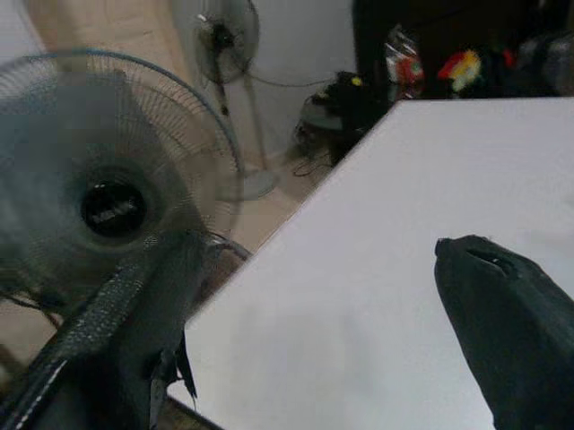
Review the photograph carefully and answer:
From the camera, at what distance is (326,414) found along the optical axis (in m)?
0.25

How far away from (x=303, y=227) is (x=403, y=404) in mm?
239

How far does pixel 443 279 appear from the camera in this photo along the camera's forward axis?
0.320ft

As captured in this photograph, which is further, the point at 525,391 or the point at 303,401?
the point at 303,401

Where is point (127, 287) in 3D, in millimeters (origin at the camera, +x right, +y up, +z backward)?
(-30, -13, -67)

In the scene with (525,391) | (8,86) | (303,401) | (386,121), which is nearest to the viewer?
(525,391)

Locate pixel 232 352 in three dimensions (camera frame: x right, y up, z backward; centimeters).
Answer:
(-4.9, -11.7, -30.8)

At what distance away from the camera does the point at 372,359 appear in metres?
0.28

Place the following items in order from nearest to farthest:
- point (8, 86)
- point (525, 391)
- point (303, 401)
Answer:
point (525, 391) → point (303, 401) → point (8, 86)

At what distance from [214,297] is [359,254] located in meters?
0.16

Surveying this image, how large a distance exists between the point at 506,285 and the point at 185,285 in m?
0.07

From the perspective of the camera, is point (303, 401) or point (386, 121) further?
point (386, 121)

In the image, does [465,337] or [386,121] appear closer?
[465,337]

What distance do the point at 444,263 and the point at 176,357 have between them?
7.1 cm

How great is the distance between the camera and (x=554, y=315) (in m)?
0.06

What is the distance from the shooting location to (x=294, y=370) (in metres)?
0.28

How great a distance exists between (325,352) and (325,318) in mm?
36

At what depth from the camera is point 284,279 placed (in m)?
0.38

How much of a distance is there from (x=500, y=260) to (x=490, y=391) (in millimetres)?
28

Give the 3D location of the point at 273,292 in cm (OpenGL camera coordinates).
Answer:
(-1.7, -7.8, -36.4)

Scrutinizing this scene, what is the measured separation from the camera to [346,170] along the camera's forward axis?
1.806ft

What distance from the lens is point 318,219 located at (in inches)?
18.01

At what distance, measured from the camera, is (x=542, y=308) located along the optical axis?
66 mm
